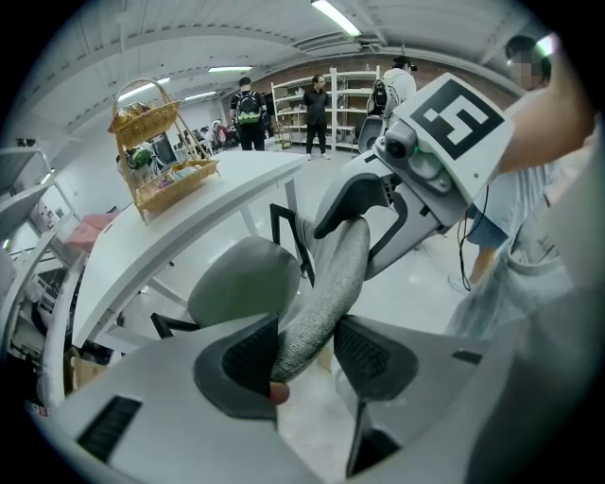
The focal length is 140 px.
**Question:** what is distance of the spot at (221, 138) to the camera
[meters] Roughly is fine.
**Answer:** It's about 3.80 meters away.

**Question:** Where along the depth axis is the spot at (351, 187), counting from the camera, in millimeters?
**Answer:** The depth is 141 millimeters.

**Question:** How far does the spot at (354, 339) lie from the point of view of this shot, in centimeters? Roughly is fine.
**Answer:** Approximately 7 centimeters.

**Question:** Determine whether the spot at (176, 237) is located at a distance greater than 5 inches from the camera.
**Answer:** Yes

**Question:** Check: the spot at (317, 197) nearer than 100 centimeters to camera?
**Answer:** No

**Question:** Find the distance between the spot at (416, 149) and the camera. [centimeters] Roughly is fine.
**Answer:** Somewhere near 9 centimeters.

